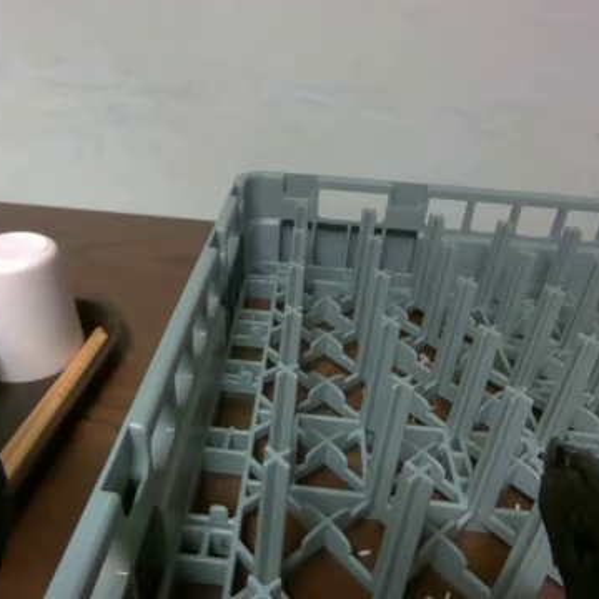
Input: From the wrist camera view, is the cup @ column 29, row 331 on the gripper's left side? Return JSON.
Output: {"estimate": true}
Input: Forward gap along the tool axis between gripper tips and the cup @ column 29, row 331? Answer in inches. No need to be exact. Return JSON.
Output: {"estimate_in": 9}
